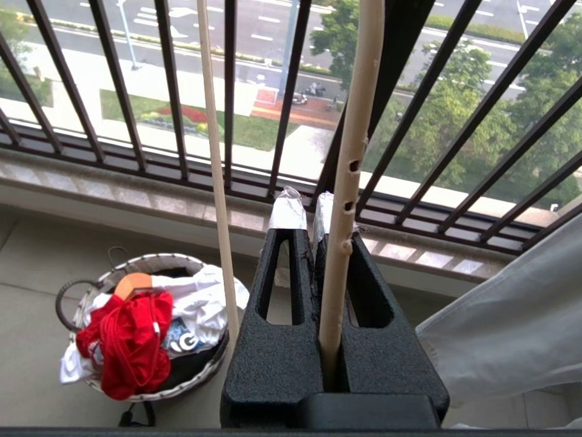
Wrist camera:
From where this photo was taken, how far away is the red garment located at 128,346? Approximately 31.8 inches.
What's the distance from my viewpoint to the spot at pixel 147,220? Roughly 46.5 inches from the viewpoint.
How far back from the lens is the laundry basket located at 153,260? 39.0 inches or so.
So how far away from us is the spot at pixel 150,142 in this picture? Roughly 42.3 inches from the viewpoint.
